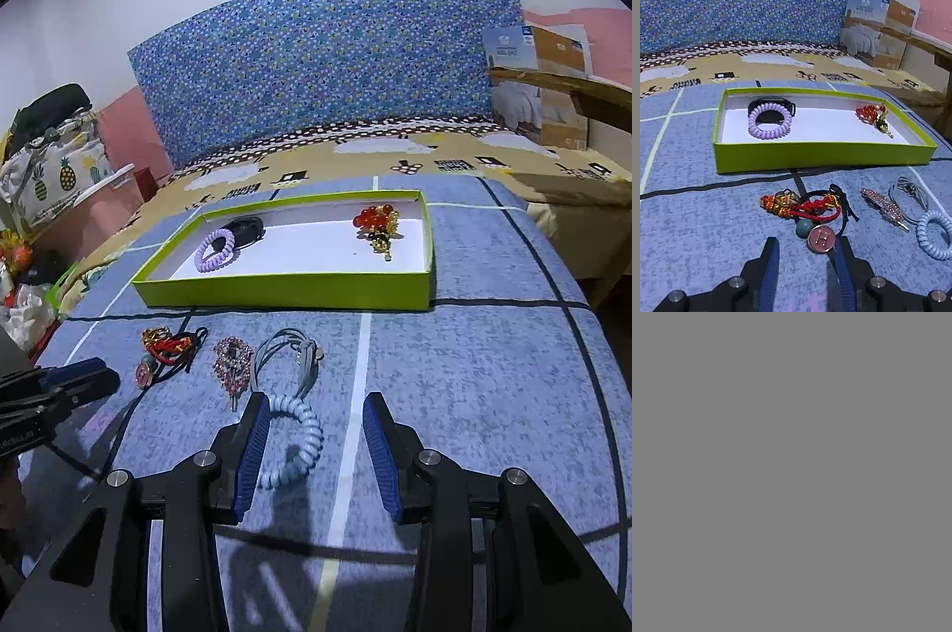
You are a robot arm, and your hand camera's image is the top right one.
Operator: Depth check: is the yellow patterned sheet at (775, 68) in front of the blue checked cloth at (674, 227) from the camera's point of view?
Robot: nope
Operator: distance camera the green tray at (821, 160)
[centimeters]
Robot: 20.5 centimeters
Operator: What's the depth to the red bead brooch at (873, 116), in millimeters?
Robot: 312 millimeters
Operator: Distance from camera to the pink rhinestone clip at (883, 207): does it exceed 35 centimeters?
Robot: nope
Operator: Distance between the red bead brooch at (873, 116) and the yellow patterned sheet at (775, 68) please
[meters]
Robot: 0.593 meters
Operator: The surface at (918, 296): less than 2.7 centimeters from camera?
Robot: nope
